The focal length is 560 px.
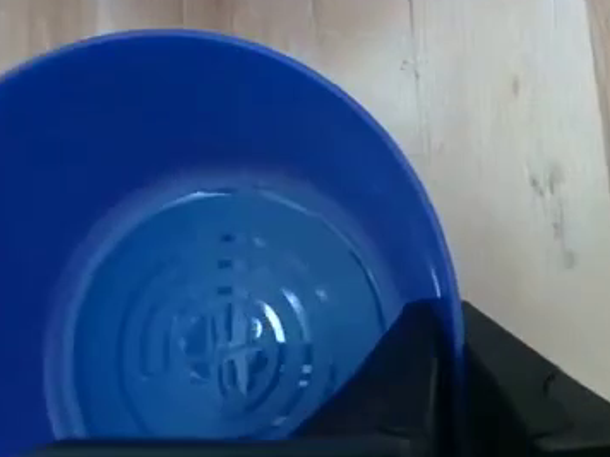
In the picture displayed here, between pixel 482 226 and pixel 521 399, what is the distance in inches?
2.86

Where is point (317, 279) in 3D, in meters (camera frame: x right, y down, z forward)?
(0.003, 0.012, 0.132)

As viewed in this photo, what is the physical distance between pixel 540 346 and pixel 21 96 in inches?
4.82

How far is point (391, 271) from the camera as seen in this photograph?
0.405 ft

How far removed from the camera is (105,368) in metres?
0.14

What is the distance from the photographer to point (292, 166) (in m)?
0.13

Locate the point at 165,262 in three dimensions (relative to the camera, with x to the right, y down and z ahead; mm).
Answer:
(-32, 8, 139)

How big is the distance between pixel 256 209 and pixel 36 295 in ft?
0.18

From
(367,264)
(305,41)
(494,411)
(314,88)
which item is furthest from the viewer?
(305,41)

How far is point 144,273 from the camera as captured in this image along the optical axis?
0.459 ft

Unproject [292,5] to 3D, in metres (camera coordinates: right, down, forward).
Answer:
(-0.003, -0.060, 0.153)

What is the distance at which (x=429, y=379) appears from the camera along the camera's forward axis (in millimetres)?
71

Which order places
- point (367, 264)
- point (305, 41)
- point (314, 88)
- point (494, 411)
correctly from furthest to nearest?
point (305, 41) → point (367, 264) → point (314, 88) → point (494, 411)

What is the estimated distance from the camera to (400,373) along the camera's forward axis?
0.238ft

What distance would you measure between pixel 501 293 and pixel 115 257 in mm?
93

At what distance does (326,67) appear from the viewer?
0.485 ft

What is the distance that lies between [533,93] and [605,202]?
0.03m

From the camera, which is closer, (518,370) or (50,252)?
(518,370)

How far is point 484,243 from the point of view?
0.13 meters

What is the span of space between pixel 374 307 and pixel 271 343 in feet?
0.08

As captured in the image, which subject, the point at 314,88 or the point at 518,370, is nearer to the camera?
the point at 518,370

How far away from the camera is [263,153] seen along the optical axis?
0.422 ft

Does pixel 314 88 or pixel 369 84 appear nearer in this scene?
pixel 314 88
